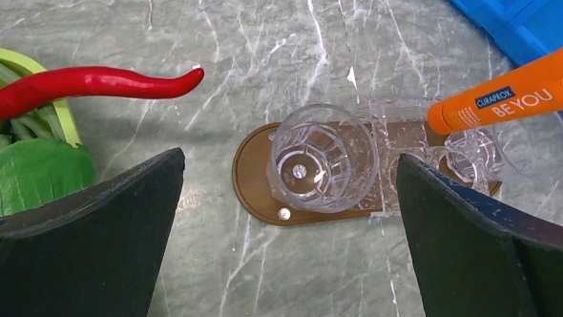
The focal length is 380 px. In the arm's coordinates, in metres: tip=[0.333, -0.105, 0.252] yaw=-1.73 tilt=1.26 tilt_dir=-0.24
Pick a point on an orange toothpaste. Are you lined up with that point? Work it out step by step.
Orange toothpaste: pixel (556, 82)
Spot straight below the gripper: (236, 217)
Gap right in the image ≈ 0.159 m
Gap up in the image ≈ 0.061 m
Image right, in the arm's axes = (cos(yaw), sin(yaw)) = (cos(-1.73), sin(-1.73)) = (-0.159, -0.987)
Image up, in the arm's axes = (-sin(yaw), cos(yaw)) = (0.987, -0.159)
Move = gap right · image right + gap up · image up = 0.159 · (-0.159, -0.987) + 0.061 · (0.987, -0.159) = (0.035, -0.167) m
New position = tip + move = (0.333, -0.105) + (0.035, -0.167) = (0.368, -0.272) m
Length of the move = √(0.035² + (-0.167)²) = 0.171 m
Lined up (within 0.02 m)? 0.171 ≥ 0.02, so no
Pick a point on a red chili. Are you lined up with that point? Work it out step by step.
Red chili: pixel (41, 89)
Spot straight below the gripper: (236, 217)
Gap right in the image ≈ -0.152 m
Gap up in the image ≈ 0.072 m
Image right, in the arm's axes = (cos(yaw), sin(yaw)) = (cos(-1.73), sin(-1.73)) = (-0.159, -0.987)
Image up, in the arm's axes = (-sin(yaw), cos(yaw)) = (0.987, -0.159)
Move = gap right · image right + gap up · image up = -0.152 · (-0.159, -0.987) + 0.072 · (0.987, -0.159) = (0.095, 0.139) m
New position = tip + move = (0.333, -0.105) + (0.095, 0.139) = (0.428, 0.034) m
Length of the move = √(0.095² + 0.139²) = 0.168 m
Lined up (within 0.02 m)? 0.168 ≥ 0.02, so no
